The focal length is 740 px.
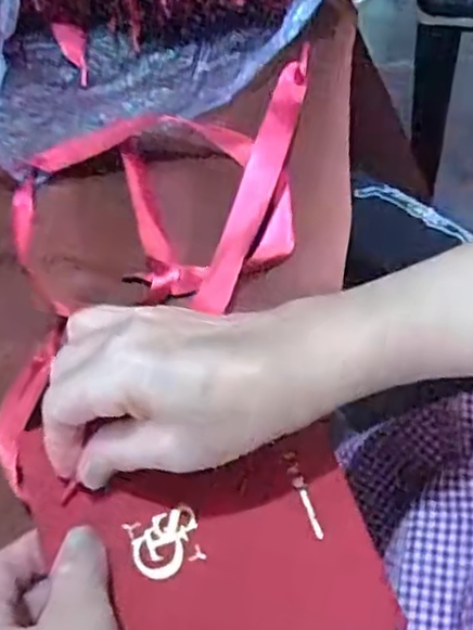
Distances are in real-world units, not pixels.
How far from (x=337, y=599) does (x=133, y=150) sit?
0.27 m

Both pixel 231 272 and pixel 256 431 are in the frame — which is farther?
pixel 231 272

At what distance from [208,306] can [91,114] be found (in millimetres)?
163

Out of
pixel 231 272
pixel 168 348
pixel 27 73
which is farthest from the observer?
pixel 27 73

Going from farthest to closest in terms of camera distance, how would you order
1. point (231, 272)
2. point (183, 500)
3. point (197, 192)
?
point (197, 192) → point (231, 272) → point (183, 500)

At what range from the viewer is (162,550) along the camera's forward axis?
34.6 centimetres

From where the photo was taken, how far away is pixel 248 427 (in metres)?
0.31

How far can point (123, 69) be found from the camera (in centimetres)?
48.8

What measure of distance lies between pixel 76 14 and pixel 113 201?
5.67 inches

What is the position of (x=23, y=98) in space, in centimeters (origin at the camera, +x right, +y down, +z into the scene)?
(-14.0, -14.3, 48.5)

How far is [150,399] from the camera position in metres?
0.30

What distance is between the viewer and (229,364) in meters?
0.30

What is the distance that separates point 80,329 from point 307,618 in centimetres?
17.7

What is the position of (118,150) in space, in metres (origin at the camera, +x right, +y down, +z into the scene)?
(-0.071, -0.100, 0.444)

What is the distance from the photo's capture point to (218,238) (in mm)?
436

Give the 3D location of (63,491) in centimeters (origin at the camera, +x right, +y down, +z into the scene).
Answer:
(-7.7, 7.9, 34.7)

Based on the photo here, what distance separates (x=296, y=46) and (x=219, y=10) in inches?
2.19

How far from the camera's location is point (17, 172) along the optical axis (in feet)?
1.48

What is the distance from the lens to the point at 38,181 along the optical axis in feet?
1.48

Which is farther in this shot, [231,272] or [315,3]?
[315,3]

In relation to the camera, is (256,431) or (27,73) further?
(27,73)

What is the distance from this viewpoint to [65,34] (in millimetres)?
491

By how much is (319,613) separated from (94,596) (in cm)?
12.0
